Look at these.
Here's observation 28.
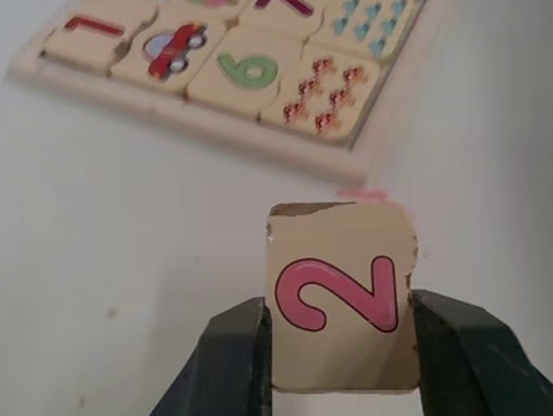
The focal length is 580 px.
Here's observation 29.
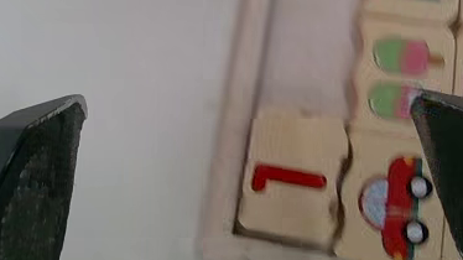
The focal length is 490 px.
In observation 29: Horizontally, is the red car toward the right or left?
Right
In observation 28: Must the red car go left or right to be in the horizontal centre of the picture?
Right
